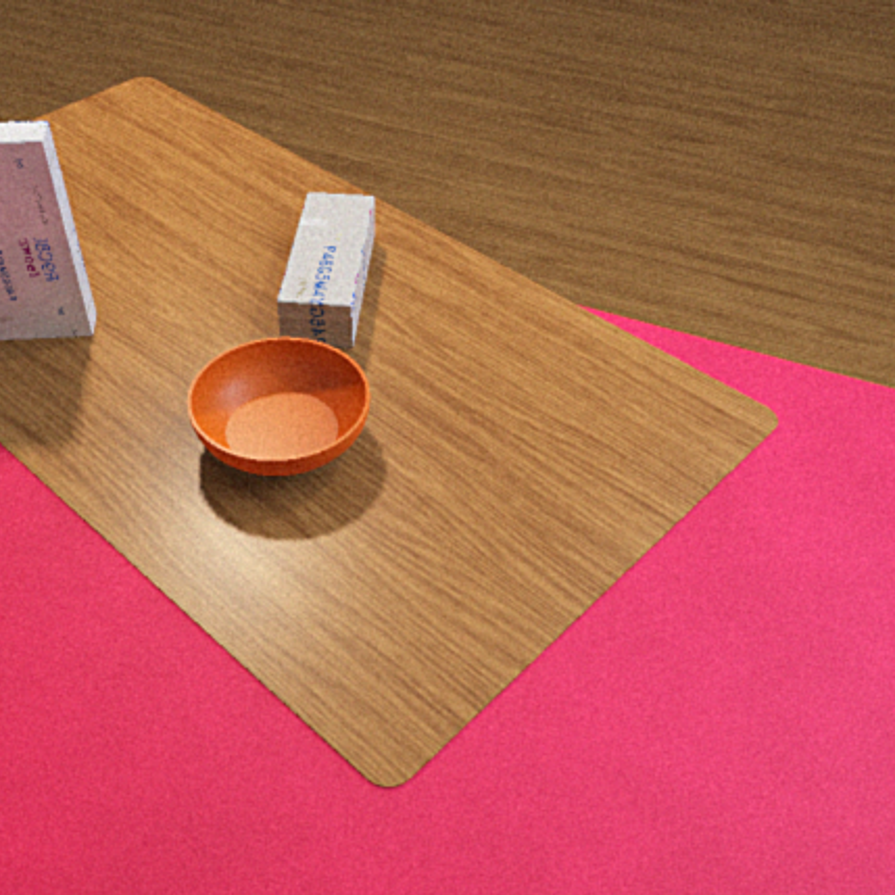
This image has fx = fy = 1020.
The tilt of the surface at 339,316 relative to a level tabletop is 89°.
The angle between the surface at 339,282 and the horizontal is 0°.
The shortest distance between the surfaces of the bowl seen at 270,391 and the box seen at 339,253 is 3.0 centimetres.
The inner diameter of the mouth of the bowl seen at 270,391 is 9.1 centimetres.
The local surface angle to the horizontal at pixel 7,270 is 90°.
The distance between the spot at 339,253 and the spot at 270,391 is 10.5 centimetres.
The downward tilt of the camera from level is 45°.
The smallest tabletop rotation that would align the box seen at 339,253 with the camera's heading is 1°.
